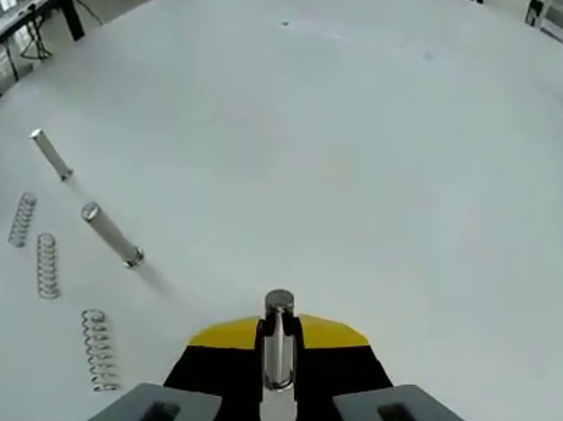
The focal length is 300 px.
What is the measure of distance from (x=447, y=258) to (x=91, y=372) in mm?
240

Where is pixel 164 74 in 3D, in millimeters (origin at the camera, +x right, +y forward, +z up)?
(-147, 327, 171)

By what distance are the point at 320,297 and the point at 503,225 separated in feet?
0.508

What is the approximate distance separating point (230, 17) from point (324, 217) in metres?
0.436

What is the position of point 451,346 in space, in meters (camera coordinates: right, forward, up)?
(0.101, 0.142, -0.082)

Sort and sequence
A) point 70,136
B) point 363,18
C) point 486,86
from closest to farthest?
1. point 70,136
2. point 486,86
3. point 363,18

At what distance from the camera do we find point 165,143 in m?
0.249

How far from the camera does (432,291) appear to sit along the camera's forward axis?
163mm

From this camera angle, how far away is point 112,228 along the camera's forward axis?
5.81 inches

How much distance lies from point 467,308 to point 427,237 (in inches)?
2.24

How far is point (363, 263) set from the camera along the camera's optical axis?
0.583ft

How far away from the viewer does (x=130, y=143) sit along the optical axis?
0.830 ft

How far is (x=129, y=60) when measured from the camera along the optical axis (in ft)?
1.211

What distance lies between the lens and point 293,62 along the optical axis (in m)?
0.323

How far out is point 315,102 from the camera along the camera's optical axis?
272 mm

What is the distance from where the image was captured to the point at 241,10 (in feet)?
1.513

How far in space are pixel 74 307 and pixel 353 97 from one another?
0.999ft

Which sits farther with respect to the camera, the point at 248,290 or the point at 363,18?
the point at 363,18

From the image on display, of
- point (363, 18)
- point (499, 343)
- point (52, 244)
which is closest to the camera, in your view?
point (499, 343)

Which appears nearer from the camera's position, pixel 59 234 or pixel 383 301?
pixel 383 301

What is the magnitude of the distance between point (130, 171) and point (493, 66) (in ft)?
1.682

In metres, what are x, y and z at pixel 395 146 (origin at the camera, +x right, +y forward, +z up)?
(0.097, 0.235, 0.053)

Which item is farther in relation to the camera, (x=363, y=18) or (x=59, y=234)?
(x=363, y=18)
